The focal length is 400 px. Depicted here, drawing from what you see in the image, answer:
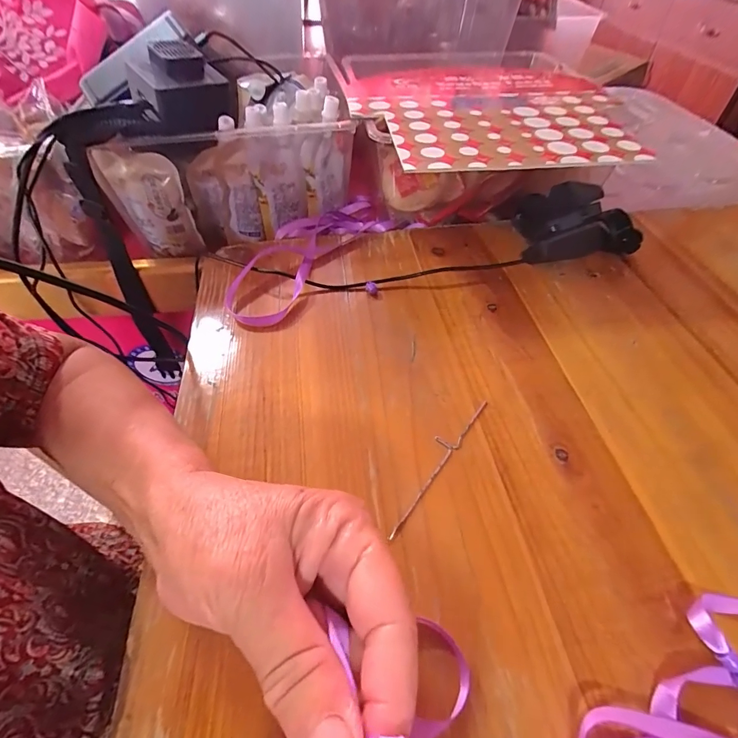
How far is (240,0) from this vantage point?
1.957 ft

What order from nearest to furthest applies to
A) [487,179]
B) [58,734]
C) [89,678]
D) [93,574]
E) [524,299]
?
1. [58,734]
2. [89,678]
3. [93,574]
4. [524,299]
5. [487,179]

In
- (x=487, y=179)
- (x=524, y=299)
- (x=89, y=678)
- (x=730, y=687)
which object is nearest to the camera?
(x=730, y=687)

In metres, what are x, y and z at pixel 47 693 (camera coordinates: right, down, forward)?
(-0.179, 0.181, 0.225)

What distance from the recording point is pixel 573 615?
215 mm

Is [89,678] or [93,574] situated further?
[93,574]

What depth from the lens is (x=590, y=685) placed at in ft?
0.643

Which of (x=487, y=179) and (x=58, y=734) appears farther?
(x=487, y=179)

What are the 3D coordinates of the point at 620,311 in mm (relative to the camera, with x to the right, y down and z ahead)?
(231, -53, 370)

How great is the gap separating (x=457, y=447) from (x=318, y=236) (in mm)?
289

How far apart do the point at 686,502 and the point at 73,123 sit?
22.70 inches

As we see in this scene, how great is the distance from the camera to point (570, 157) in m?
0.350

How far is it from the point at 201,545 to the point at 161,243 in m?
0.456

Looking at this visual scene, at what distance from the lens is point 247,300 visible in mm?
383

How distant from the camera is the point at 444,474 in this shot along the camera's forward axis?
0.869 ft

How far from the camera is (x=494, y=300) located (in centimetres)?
37.8

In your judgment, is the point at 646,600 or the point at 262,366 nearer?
the point at 646,600

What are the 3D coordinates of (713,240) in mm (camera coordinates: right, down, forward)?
(382, -143, 447)

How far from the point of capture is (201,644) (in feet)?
0.687

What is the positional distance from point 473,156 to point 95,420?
0.349 meters

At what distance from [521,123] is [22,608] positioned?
1.741ft

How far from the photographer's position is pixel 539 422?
29.2cm
